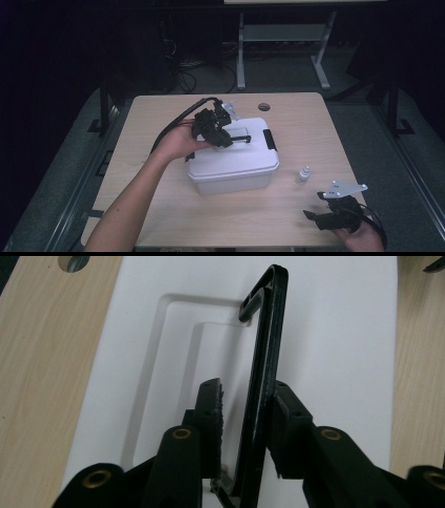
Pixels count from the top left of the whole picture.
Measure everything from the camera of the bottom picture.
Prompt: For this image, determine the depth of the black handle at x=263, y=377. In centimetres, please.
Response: The depth is 8.7 cm.

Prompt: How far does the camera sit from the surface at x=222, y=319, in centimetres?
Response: That's 15.5 cm.

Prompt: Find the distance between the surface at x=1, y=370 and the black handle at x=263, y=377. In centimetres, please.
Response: They're about 39.1 cm apart.

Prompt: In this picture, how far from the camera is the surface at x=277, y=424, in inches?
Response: 3.2 in from the camera.

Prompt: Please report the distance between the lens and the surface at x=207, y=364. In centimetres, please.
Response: 15.0 cm from the camera.

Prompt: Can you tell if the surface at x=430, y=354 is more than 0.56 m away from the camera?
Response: Nope

